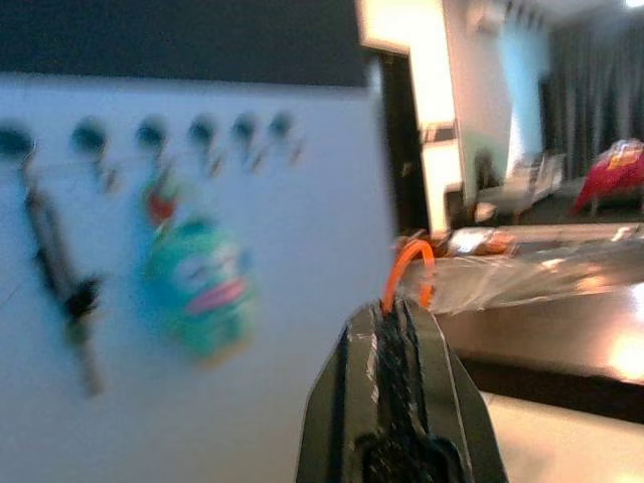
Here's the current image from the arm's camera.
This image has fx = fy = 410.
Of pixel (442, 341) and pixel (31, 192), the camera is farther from pixel (31, 192).
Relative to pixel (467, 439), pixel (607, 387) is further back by thirty-nine centimetres.
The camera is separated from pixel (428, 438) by seven centimetres.
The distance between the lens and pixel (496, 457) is seven centimetres.
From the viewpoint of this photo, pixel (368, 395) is eight centimetres away.
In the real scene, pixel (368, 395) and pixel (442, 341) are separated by two centimetres, point to point.
